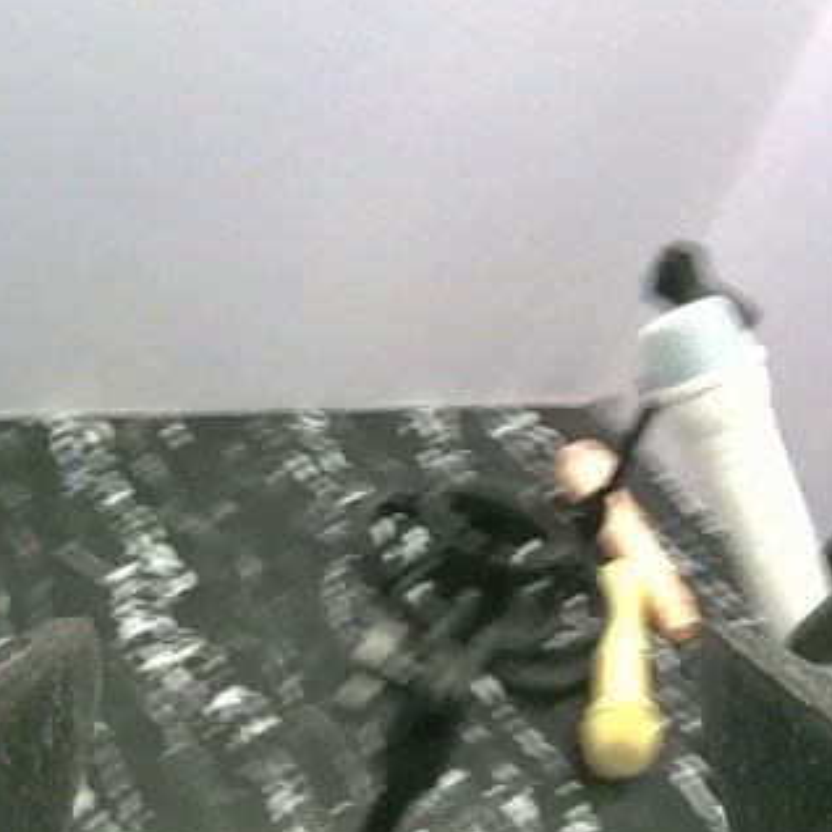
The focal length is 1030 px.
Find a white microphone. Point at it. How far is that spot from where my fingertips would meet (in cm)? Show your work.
Where the fingertips would meet: at (396, 646), depth ≈ 14.9 cm
White microphone: at (705, 380), depth ≈ 43.8 cm
Ahead = object depth − fingertip depth = 43.8 − 14.9 = 28.9 cm
Right of the fingertips ≈ 12.8 cm
Down from the fingertips ≈ -7.8 cm
Straight-line distance = √(ahead² + right² + down²) = √(28.9² + 12.8² + (-7.8)²) = 32.6 cm
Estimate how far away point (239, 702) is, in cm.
65.9
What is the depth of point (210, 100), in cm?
74.1
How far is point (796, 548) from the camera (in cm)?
44.7
